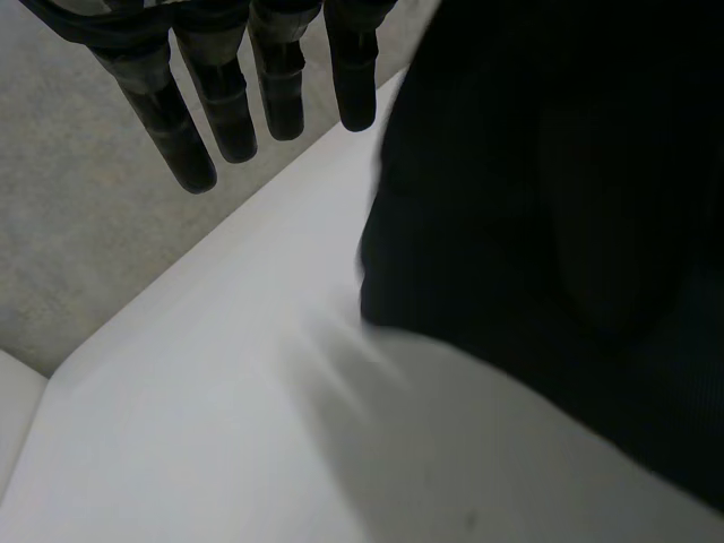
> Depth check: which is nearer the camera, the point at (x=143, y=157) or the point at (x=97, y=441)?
the point at (x=97, y=441)
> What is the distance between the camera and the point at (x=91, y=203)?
58.6 cm
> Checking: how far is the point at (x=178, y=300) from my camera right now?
52.0 cm
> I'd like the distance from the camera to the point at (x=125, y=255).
62.1 cm
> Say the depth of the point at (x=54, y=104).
54.0 cm
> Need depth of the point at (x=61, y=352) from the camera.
61.8 cm
